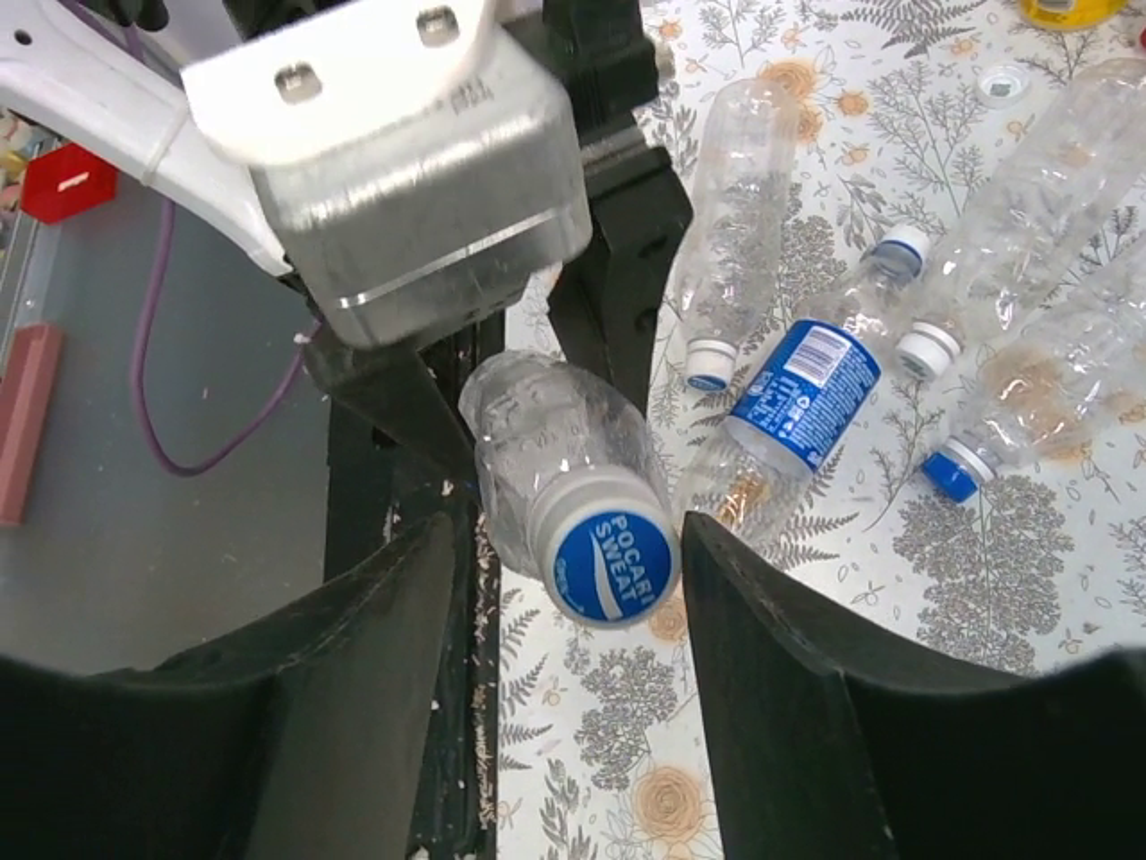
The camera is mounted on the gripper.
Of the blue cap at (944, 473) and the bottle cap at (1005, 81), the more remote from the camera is the bottle cap.
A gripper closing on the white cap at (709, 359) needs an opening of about 30 millimetres.
